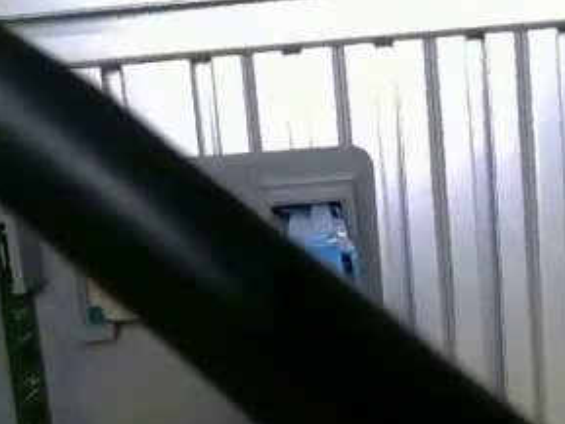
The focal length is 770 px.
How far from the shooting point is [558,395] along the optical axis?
346 millimetres

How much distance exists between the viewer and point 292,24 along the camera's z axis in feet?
1.105

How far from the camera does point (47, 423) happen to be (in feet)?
1.149

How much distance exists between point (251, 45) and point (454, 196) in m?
0.111

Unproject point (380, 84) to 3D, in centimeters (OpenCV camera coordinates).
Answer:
(4.3, -5.6, 33.9)

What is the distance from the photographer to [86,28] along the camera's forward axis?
345 millimetres

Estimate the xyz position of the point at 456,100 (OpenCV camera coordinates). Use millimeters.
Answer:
(77, -49, 335)

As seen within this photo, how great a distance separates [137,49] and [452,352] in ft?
0.642

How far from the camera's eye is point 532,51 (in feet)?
1.086

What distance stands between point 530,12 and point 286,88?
112 millimetres

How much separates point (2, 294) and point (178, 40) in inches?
5.13

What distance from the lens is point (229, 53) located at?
1.118 ft

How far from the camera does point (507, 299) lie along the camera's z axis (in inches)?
13.47

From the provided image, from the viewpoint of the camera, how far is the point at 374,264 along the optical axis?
0.343 metres

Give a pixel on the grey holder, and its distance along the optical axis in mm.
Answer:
[161,393], 349 mm

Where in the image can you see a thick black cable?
(200, 294)
